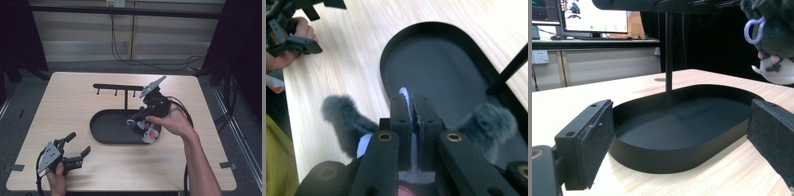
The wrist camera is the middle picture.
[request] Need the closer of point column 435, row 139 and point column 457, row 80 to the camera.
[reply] point column 435, row 139
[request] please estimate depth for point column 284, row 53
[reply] about 0.318 m
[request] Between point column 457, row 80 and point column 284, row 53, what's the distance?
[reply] about 0.307 m
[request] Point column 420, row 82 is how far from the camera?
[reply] about 0.289 m
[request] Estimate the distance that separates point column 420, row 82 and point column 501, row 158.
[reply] about 0.155 m
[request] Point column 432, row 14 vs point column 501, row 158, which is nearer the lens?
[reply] point column 501, row 158
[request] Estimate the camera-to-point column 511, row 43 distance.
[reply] about 0.297 m
